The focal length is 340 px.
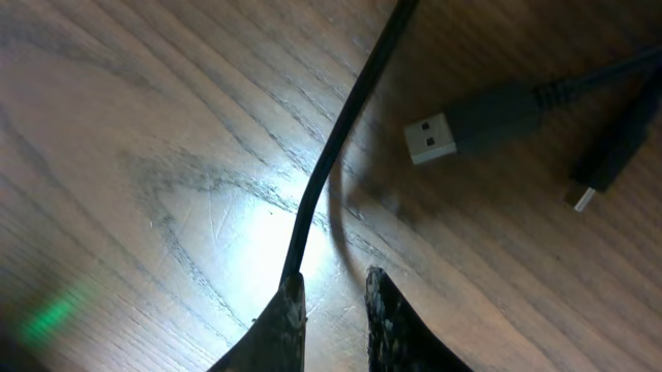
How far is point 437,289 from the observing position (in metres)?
0.121

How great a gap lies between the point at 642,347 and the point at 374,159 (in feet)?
0.368

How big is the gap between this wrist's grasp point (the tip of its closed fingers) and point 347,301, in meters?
0.038

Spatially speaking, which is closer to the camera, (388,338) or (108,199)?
(388,338)

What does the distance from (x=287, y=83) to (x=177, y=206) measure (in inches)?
2.60

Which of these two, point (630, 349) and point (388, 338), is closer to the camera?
point (388, 338)

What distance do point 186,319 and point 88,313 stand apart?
55 mm

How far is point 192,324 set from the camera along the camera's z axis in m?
0.153

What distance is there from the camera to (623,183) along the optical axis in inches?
3.84

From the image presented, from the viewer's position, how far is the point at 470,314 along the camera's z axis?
0.402ft

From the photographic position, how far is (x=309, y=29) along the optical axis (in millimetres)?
100

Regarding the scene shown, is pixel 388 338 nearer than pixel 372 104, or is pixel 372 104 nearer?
pixel 388 338

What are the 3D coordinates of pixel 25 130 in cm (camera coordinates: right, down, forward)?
(-12.1, -2.2, 13.2)

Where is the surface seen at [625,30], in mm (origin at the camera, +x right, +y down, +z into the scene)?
(76, -40, 85)

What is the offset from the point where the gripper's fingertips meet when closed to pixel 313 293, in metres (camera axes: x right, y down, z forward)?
(-0.005, 0.008, 0.038)

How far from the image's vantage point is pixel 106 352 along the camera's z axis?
0.174m

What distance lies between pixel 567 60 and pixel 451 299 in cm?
8.4

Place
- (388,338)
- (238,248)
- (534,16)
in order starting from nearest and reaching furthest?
(388,338), (534,16), (238,248)

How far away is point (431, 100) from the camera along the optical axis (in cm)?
10.0

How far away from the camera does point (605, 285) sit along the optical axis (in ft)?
0.358

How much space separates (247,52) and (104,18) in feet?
0.166

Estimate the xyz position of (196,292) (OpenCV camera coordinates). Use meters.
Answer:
(-0.058, 0.047, 0.146)

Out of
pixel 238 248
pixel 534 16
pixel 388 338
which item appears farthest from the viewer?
pixel 238 248

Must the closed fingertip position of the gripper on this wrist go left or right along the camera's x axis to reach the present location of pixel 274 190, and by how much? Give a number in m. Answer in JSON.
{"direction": "left", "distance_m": 0.019}

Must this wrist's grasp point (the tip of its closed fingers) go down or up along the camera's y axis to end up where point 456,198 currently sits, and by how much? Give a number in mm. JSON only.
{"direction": "up", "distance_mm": 30}

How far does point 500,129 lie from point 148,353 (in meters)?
0.187

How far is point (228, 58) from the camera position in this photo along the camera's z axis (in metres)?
0.107
